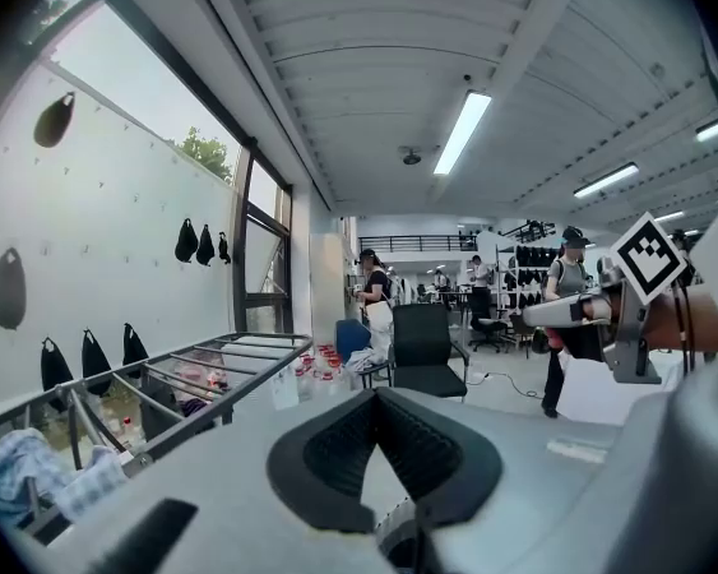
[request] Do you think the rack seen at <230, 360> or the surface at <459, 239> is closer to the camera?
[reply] rack seen at <230, 360>
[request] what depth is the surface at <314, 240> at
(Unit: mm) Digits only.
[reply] 2278
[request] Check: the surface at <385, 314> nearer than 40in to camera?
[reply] No
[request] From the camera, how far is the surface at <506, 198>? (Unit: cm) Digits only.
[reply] 297.9
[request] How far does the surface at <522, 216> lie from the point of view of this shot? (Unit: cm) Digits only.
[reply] 307.9
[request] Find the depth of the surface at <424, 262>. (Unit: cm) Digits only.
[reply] 399.6
